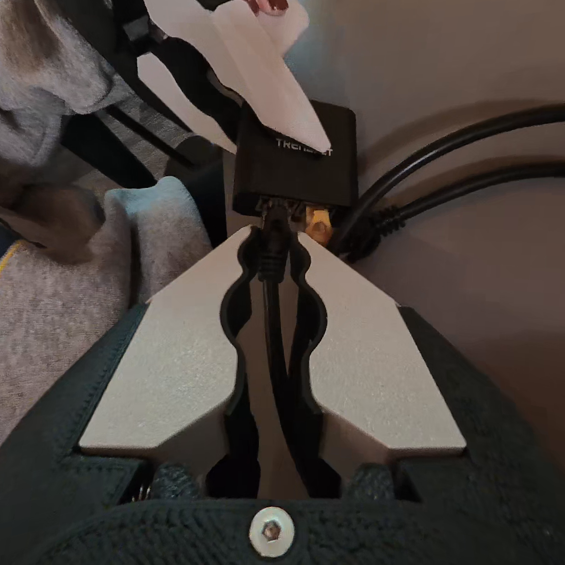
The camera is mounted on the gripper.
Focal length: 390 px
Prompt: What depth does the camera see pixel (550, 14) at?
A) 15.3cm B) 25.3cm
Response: A) 15.3cm

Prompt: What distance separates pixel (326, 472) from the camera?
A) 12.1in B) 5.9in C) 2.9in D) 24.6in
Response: B) 5.9in

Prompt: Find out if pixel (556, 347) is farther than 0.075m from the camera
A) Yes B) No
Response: A) Yes

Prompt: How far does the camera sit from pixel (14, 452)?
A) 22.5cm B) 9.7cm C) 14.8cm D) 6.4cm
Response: D) 6.4cm

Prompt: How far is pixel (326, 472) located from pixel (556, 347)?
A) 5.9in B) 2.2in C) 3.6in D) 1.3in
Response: C) 3.6in

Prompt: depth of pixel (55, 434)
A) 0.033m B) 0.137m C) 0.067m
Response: C) 0.067m

